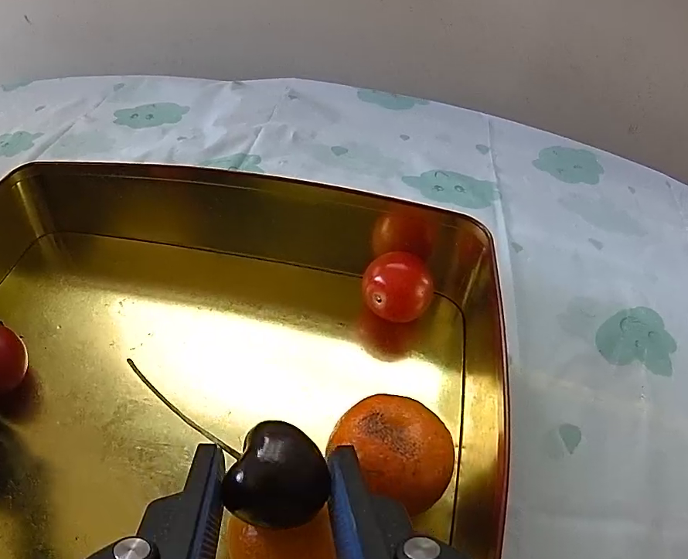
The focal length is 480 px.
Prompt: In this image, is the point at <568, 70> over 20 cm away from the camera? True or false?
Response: True.

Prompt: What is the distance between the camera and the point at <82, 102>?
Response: About 37.6 cm.

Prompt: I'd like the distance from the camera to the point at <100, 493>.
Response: About 14.1 cm.

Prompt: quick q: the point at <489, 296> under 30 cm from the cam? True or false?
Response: True.

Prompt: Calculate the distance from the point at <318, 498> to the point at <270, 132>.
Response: About 28.0 cm.

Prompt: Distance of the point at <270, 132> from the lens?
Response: About 33.2 cm.

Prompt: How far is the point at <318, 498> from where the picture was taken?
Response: About 10.5 cm.

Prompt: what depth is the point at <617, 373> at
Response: About 20.7 cm.

